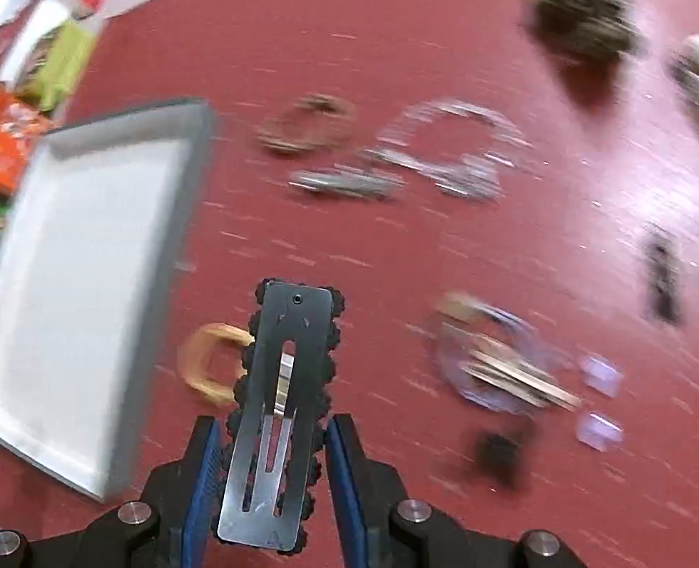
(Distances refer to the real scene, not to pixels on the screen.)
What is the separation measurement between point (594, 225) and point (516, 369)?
0.353ft

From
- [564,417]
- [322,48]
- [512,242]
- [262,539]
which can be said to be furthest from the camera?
[322,48]

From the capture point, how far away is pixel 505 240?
0.264 metres

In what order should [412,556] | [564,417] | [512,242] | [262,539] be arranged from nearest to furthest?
[412,556] < [262,539] < [564,417] < [512,242]

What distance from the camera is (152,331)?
29.9 cm

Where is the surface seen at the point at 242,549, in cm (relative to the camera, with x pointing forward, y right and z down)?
(24.4, -6.5, 17.5)

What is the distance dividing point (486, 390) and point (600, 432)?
7.8 cm

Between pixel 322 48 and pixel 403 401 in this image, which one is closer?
pixel 403 401

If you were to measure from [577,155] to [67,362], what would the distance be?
1.425 feet

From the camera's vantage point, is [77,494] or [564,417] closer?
[564,417]

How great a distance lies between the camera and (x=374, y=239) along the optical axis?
0.285 meters

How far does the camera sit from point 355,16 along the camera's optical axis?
0.350 m

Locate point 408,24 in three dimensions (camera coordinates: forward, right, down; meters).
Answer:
(0.333, 0.060, -0.225)

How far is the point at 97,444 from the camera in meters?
0.289

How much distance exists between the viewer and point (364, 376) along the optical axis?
0.261 meters

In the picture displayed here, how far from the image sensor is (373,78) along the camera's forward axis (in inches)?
12.74

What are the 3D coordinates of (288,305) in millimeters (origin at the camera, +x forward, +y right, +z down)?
(118, -16, 6)

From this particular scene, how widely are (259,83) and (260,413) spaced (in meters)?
0.324

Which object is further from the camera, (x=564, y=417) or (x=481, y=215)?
(x=481, y=215)

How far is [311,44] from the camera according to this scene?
1.152ft

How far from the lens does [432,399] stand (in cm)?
24.8

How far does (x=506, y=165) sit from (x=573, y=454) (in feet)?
0.608

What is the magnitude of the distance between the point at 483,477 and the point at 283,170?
0.249m
